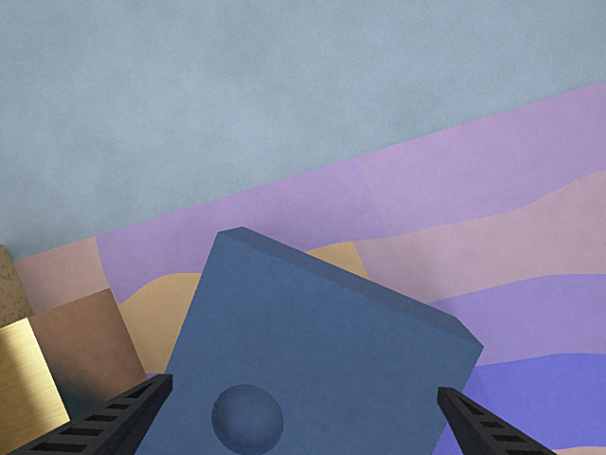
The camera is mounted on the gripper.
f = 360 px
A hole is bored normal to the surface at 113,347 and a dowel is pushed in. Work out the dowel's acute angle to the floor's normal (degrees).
90
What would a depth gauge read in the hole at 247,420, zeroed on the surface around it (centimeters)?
0.6
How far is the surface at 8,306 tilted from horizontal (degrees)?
77
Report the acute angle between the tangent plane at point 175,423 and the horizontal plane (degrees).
0
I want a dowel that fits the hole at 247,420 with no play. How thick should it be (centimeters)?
3.0
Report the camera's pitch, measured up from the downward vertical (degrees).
8
